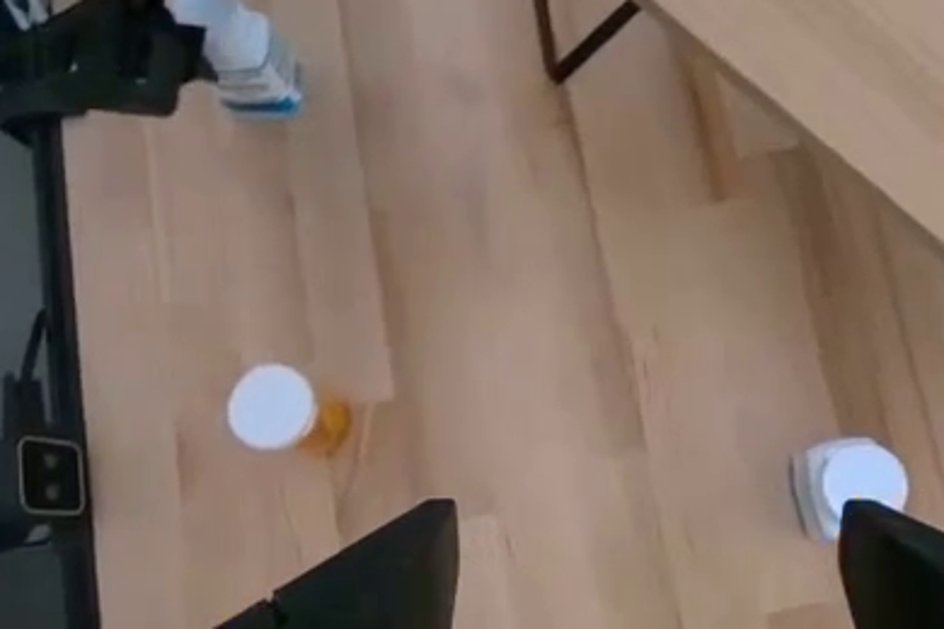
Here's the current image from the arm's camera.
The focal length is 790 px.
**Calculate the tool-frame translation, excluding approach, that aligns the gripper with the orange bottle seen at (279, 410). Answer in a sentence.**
The gripper should go 16.7 cm to the left and 9.3 cm down.

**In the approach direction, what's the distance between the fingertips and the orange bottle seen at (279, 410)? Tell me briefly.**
That'd be 27.7 cm.

